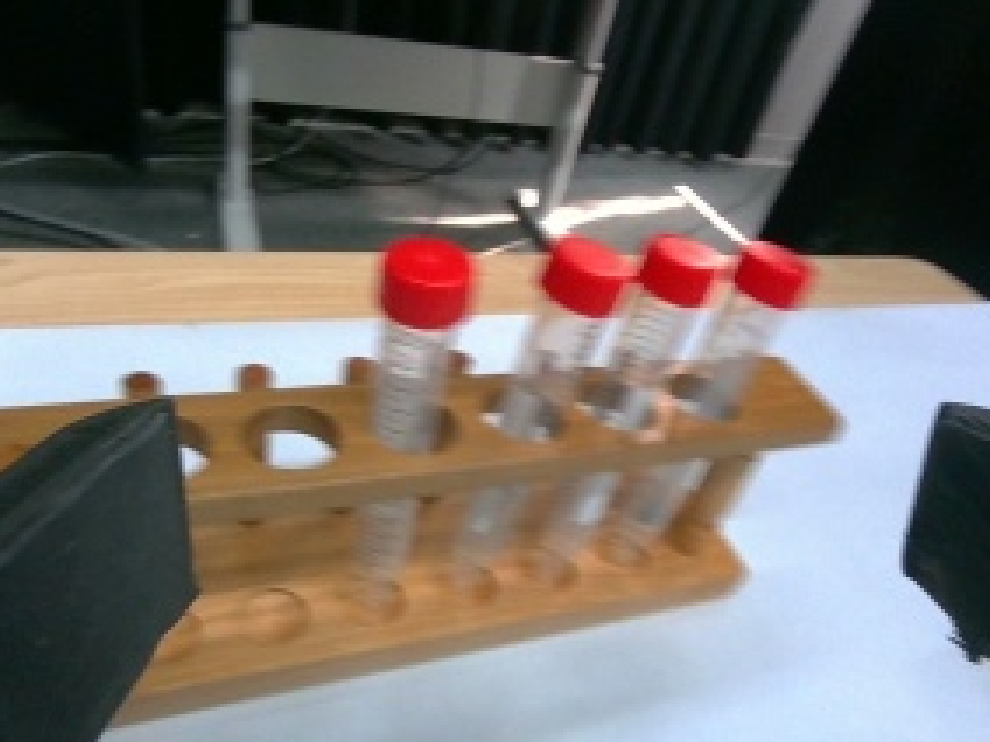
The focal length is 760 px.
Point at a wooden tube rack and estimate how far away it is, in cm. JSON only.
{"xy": [278, 631], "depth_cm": 21.7}
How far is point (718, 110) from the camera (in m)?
2.357
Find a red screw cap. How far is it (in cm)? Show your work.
Pixel: (428, 264)
Endpoints: (383, 283), (470, 283)
Size in pixels = 470 - 383 = 87 px
Physical size: about 1.8 cm
Depth = focal length * physical size / size in pixels = 760 * 1.8 / 87 = 15.7 cm
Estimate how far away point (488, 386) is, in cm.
20.6
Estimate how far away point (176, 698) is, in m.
0.201
